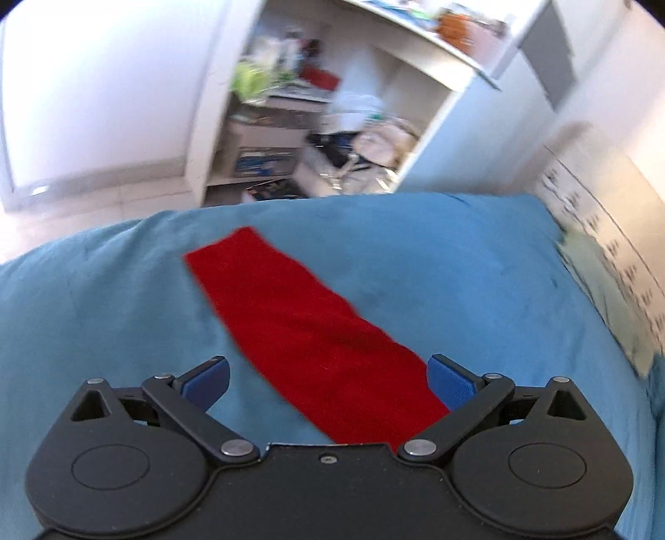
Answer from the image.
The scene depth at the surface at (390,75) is 838 millimetres.
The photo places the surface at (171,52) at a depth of 614 millimetres.
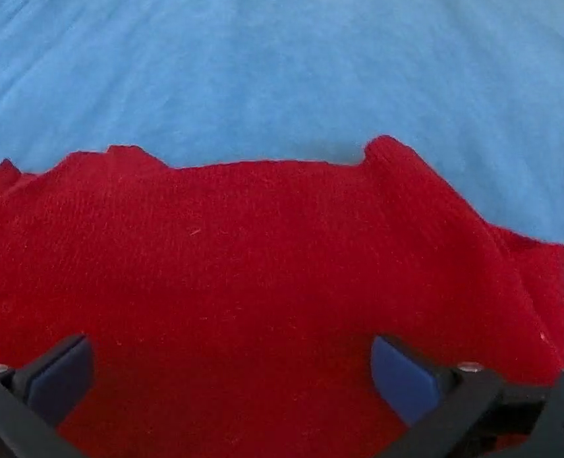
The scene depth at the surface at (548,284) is 148 millimetres.
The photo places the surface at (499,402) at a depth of 83 millimetres.
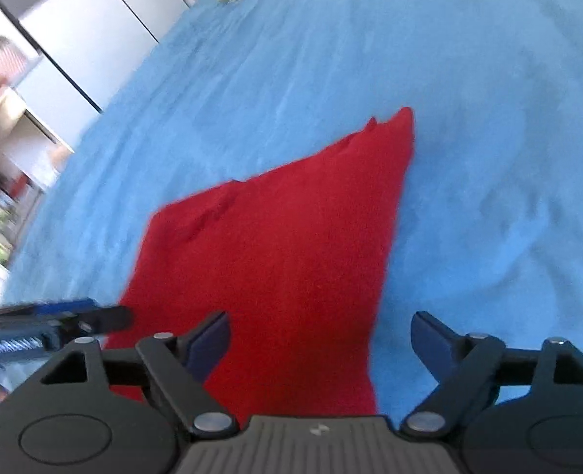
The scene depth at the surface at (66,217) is 515 millimetres.
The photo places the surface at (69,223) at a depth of 489 millimetres.
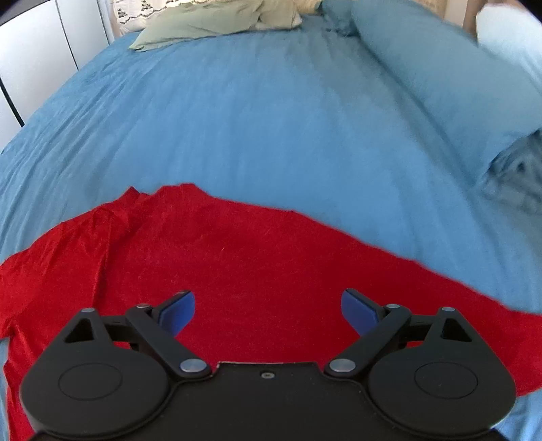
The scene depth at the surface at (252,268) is 239 millimetres.
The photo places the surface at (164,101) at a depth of 436 millimetres.
